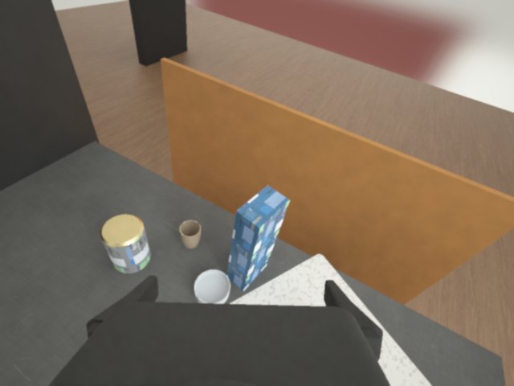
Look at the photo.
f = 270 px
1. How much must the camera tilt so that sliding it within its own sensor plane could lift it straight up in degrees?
46 degrees
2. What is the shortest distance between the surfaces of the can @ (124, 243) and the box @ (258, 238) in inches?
7 inches
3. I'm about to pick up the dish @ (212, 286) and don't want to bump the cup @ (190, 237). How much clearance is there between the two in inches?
3 inches
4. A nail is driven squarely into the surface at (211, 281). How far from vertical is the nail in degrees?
0 degrees
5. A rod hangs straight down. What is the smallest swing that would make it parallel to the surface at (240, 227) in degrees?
0 degrees
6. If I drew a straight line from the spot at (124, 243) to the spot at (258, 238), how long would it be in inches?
10 inches
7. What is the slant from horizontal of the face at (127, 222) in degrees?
0 degrees
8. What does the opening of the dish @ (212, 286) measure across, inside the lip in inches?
3 inches
